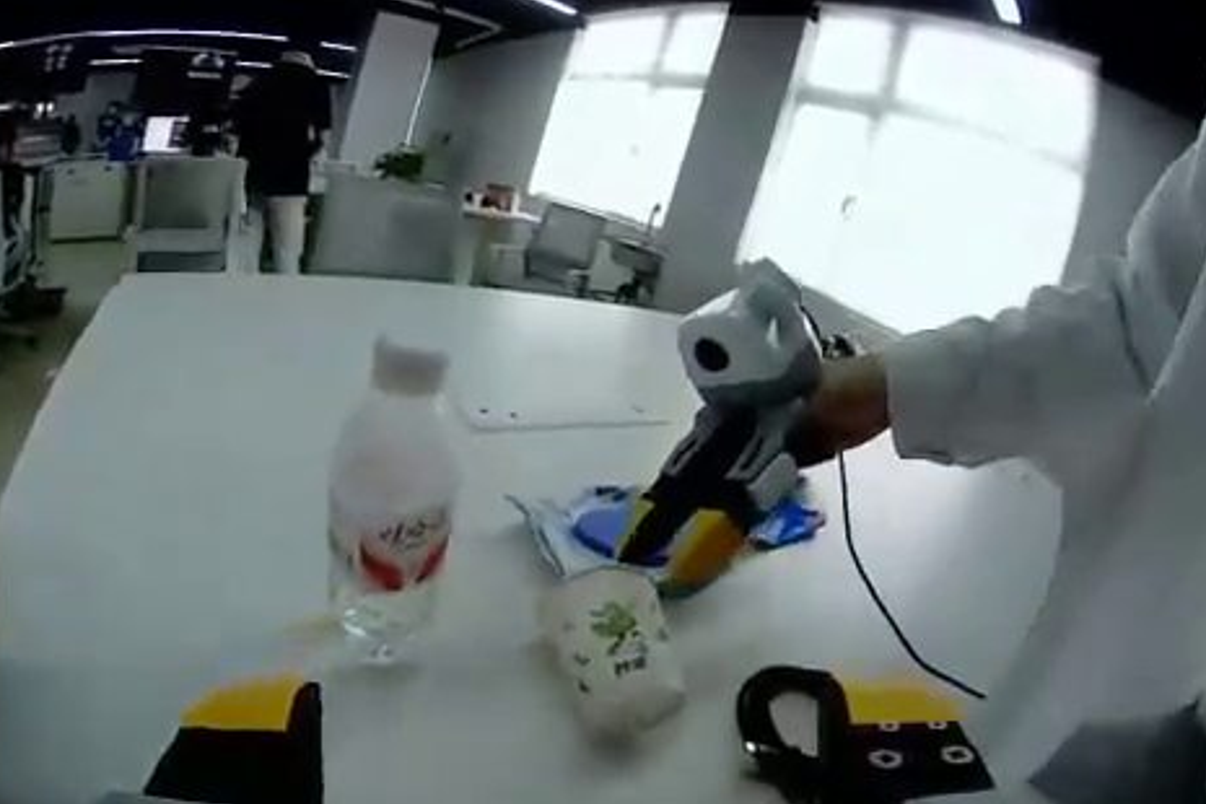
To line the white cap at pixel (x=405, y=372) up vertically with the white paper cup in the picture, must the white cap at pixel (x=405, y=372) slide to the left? no
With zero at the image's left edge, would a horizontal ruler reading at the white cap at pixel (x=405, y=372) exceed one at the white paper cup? no
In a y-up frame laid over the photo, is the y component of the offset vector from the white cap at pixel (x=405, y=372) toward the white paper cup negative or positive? negative
